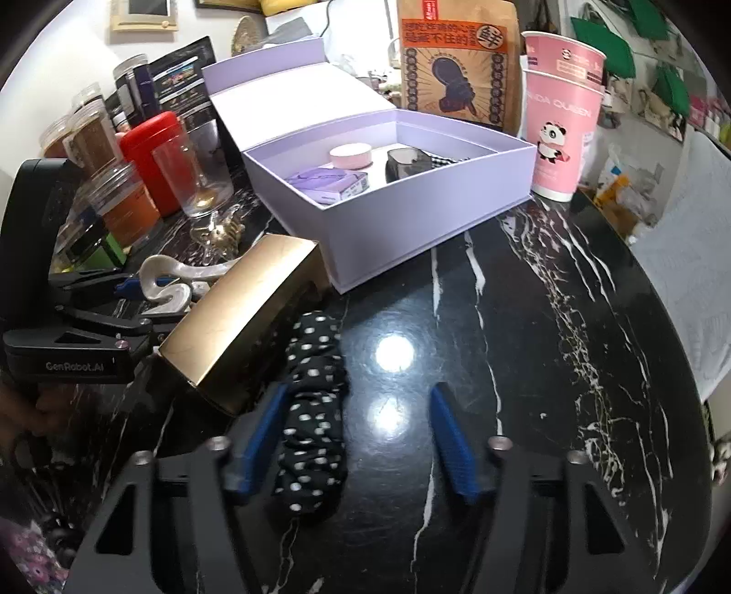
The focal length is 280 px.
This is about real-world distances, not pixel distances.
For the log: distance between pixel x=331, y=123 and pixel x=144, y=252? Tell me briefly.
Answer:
Estimated: 29.1 centimeters.
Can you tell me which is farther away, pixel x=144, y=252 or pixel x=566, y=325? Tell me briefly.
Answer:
Pixel x=144, y=252 is farther.
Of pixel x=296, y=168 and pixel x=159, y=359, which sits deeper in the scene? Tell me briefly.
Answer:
That would be pixel x=296, y=168.
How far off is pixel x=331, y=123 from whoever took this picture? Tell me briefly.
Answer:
29.6 centimeters, roughly.
